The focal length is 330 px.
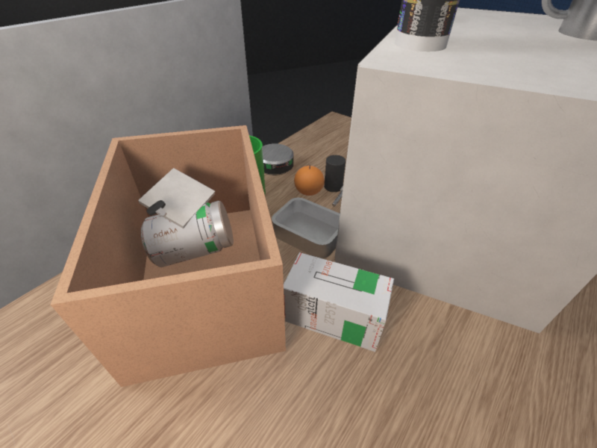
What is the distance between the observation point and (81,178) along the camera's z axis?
2.734 ft

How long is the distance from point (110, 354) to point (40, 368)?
0.476 feet

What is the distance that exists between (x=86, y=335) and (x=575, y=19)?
67.8 cm

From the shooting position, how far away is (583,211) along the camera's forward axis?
331 mm

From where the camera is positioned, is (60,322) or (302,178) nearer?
(60,322)

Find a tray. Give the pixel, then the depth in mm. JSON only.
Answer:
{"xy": [308, 225], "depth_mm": 604}

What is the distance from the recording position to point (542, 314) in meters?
0.429

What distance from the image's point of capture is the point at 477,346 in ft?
1.432

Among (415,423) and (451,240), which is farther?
(451,240)

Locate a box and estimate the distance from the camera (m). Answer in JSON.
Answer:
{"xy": [337, 300], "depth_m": 0.396}

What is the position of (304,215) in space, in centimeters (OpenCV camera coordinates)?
(1.1, -1.6, 62.4)

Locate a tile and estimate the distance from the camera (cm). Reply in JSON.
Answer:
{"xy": [178, 196], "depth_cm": 47.4}

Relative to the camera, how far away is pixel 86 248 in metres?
0.338

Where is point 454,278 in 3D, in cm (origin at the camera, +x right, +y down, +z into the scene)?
(21.3, 7.5, 45.3)

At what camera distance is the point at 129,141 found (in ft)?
1.623

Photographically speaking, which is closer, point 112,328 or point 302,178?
point 112,328

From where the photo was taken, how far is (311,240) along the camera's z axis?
1.746ft

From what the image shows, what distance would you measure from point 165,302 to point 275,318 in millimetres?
122

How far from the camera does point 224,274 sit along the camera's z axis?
1.003 feet

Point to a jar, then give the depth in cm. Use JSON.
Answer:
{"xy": [189, 239], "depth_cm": 45.9}

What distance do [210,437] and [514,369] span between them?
0.372m
